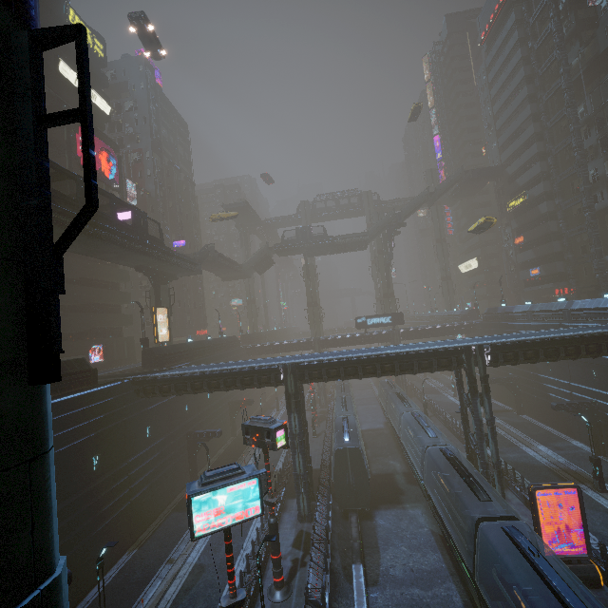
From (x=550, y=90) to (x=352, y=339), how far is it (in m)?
45.6

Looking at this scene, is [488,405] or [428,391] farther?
[428,391]

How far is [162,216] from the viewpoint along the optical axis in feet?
167

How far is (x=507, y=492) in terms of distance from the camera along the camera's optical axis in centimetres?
2367

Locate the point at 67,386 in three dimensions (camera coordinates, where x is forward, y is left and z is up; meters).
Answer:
(19.47, 15.12, -5.26)

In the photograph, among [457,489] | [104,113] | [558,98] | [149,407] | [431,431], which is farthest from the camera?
[558,98]

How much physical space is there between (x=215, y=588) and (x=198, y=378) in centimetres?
1269

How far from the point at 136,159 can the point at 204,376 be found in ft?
145

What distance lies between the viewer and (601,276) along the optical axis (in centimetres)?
3794

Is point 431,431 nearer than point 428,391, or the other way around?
point 431,431

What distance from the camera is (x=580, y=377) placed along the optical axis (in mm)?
29438

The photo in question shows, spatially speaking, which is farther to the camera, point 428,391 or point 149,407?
point 428,391

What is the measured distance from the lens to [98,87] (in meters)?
40.0

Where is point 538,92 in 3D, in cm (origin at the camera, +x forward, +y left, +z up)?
(4447, -3425, 3092)

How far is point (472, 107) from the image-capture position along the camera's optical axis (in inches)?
2827

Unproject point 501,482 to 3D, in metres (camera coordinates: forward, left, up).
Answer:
(21.41, -13.88, -12.54)

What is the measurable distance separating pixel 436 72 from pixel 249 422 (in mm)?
95048

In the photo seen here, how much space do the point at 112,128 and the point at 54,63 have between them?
1792cm

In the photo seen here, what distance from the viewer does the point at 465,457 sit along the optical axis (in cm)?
2994

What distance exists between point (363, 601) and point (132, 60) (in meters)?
73.5

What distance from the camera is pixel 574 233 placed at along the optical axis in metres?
43.7

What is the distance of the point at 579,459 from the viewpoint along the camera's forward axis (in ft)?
89.6

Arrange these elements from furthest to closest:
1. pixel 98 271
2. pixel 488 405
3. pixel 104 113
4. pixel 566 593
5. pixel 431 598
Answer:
1. pixel 104 113
2. pixel 98 271
3. pixel 488 405
4. pixel 431 598
5. pixel 566 593
